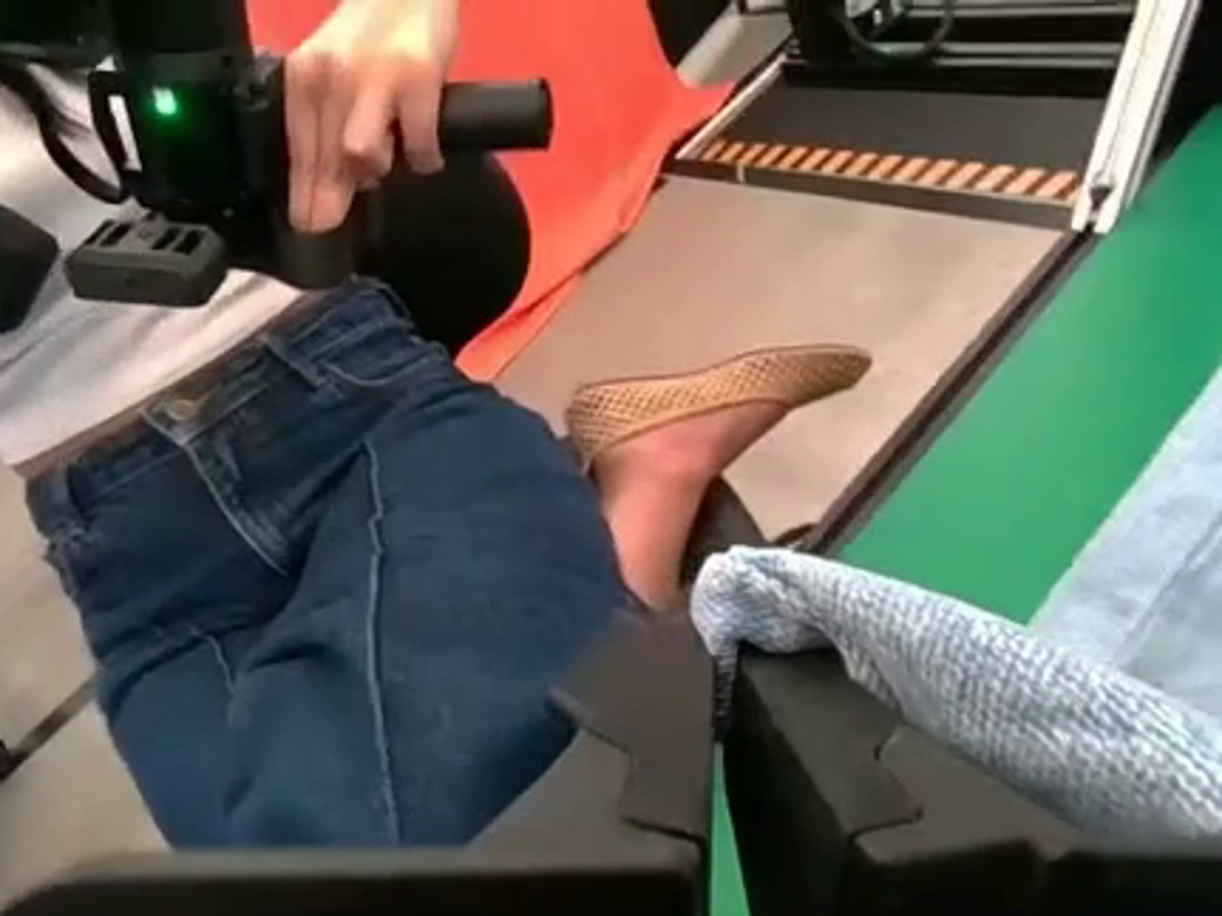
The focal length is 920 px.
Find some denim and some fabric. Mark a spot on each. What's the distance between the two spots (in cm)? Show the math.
Denim: at (412, 528), depth ≈ 45.7 cm
Fabric: at (576, 43), depth ≈ 230.3 cm
Gap across the image ≈ 118.5 cm
Depth gap = 230.3 - 45.7 = 184.6 cm
Distance = √(gap across the image² + depth gap²) = √(118.5² + 184.6²) = 219.4 cm
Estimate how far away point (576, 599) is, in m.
0.40
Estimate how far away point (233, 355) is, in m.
0.60
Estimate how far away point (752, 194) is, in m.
2.28
